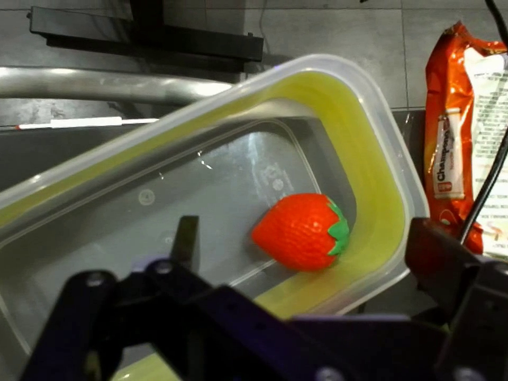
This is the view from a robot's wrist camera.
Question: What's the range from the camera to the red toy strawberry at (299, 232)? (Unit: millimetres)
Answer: 197 millimetres

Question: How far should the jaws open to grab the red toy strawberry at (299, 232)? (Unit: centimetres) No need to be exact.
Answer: 4 centimetres

